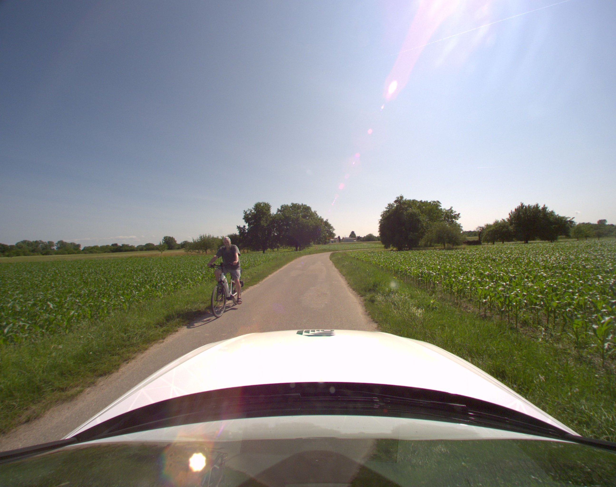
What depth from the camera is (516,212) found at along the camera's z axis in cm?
5283

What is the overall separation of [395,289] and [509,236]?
61068 millimetres

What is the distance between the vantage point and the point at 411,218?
42.2 m

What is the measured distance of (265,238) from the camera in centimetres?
5810

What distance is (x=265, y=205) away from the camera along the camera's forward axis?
62078 mm

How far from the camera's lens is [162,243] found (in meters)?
62.8

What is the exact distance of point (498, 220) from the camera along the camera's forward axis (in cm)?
5908

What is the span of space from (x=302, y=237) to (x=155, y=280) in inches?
1714

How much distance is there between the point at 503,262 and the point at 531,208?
175 feet

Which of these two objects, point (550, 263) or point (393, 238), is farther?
point (393, 238)

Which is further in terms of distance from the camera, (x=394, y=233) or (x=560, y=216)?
(x=560, y=216)

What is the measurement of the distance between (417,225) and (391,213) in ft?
17.0

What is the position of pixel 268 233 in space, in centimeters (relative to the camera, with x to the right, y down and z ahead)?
(-1083, -210, 5665)

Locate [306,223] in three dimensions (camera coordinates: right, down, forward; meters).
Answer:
(-1.38, -4.12, 52.73)

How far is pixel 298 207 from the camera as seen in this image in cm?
5899

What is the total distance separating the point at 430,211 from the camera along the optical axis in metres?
44.3

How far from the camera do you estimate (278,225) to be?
56.5 m

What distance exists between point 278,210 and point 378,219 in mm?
27321

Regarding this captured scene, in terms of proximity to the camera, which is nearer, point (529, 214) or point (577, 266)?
point (577, 266)

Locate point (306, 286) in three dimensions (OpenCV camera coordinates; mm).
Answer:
(-205, 1569, 8194)

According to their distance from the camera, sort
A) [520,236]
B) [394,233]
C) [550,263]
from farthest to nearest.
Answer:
[520,236] > [394,233] > [550,263]

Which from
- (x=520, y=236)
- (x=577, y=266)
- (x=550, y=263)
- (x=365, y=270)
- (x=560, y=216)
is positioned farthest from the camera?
(x=560, y=216)

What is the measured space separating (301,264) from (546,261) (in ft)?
53.1
